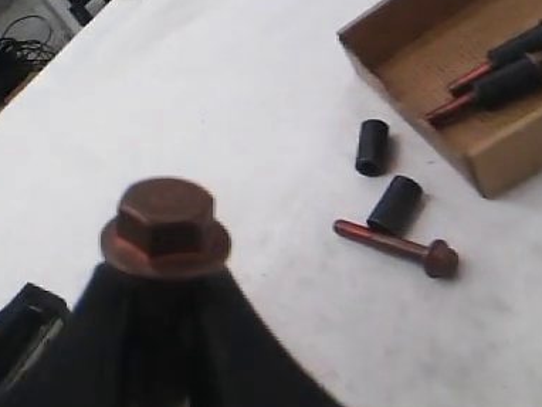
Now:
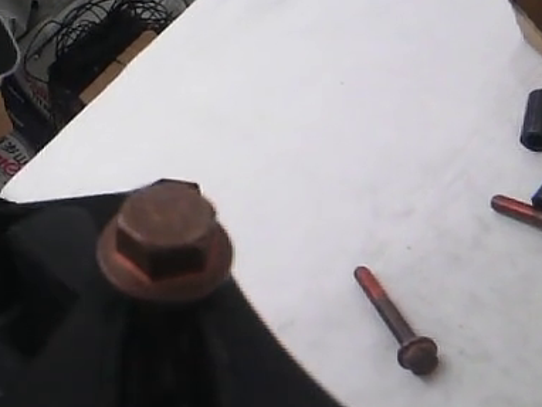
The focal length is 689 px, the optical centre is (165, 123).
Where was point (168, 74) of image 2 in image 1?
[41, 120]
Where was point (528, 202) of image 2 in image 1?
[364, 224]
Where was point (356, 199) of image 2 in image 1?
hidden
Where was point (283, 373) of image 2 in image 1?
on the gripper
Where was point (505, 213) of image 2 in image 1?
[346, 236]
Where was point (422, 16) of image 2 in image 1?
[271, 55]
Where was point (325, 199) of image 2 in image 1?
hidden
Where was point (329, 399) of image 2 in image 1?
on the gripper
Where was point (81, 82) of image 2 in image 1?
out of view
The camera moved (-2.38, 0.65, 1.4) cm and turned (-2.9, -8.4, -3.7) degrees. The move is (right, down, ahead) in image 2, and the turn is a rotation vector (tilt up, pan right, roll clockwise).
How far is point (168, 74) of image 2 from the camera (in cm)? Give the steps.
Match in image 1: (41, 120)
Lens distortion: small
Corrected for the turn = (41, 120) rotated by (2.9, 8.4, 3.7) degrees = (145, 81)
Disparity in x = 145 − 168 = -23 px
Pixels from centre = 145 − 165 = -20 px
Depth = (focal length × move right − pixels from centre × move ahead) ÷ disparity = (689 × (-2.38) − (-20) × 1.4) ÷ (-23) = (-1639.82 − (-28)) ÷ (-23) = -1611.82 ÷ (-23) = 70.1 cm
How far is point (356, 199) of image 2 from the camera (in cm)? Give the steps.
Match in image 1: hidden, so can't triangulate
Depth by eye ≈ 45.0 cm
